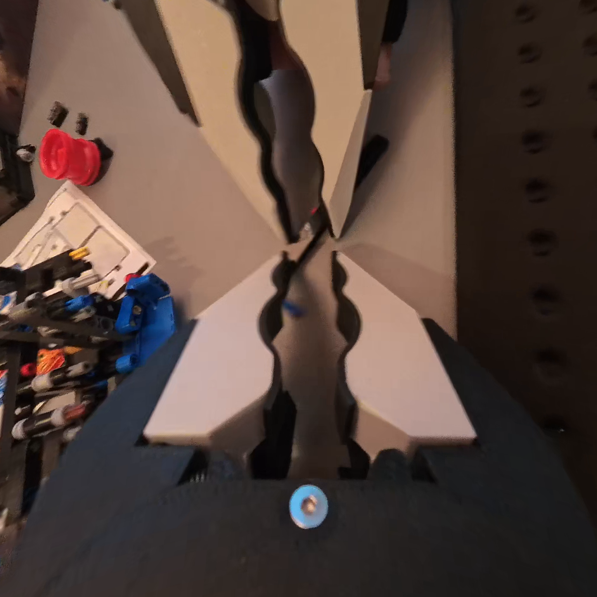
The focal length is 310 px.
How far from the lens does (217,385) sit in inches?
2.95

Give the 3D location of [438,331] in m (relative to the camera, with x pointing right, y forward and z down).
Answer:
(0.041, 0.088, 0.009)

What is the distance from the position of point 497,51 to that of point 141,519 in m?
0.200

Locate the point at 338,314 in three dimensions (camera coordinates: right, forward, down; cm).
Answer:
(1.4, 10.7, 0.5)

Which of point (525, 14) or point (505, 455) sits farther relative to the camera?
point (525, 14)

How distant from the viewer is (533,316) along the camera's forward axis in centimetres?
10.8

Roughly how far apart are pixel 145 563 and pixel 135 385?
3.8 cm

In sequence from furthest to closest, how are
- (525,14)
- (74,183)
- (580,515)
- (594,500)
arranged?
(74,183) → (525,14) → (594,500) → (580,515)

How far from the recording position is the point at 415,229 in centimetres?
14.7

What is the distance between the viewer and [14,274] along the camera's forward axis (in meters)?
0.156

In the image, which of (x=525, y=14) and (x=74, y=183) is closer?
(x=525, y=14)

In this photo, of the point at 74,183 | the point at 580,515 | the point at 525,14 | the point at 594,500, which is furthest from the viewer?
the point at 74,183

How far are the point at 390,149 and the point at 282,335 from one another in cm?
11.1

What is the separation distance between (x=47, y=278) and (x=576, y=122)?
23.8 centimetres

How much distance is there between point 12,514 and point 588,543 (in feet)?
0.542

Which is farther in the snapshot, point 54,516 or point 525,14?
point 525,14

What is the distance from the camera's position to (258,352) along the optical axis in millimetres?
83

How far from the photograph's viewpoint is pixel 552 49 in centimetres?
12.4

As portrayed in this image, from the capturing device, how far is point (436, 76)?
0.521 feet

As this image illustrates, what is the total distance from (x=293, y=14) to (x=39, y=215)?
22.6cm

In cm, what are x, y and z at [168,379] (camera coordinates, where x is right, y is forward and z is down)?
(-3.1, 7.7, 1.9)

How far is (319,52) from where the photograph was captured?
0.105m

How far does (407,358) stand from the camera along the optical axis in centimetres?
8.0
